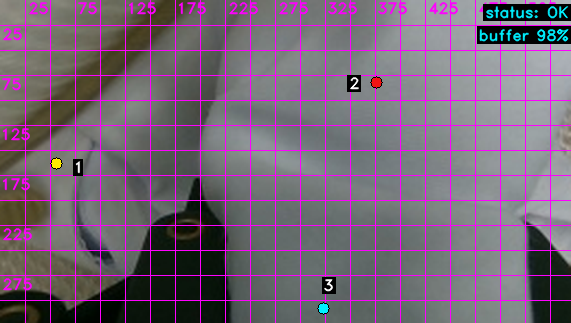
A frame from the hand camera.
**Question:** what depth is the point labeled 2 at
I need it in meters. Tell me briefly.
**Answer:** 0.070 m or so.

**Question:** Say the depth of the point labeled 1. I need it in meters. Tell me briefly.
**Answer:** 0.134 m, roughly.

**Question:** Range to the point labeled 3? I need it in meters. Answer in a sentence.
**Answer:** It's about 0.064 m away.

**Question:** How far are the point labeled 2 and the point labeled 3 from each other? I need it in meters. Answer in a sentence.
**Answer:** I get 0.032 m.

